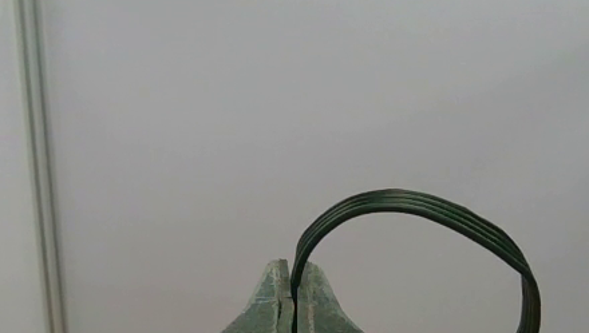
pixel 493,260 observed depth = 823 millimetres.
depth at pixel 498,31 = 782 millimetres.
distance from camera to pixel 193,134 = 917 millimetres.
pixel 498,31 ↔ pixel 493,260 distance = 318 millimetres.
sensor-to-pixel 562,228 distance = 797 millimetres.
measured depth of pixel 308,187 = 884 millimetres.
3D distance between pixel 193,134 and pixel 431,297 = 444 millimetres.
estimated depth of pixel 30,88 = 953 millimetres.
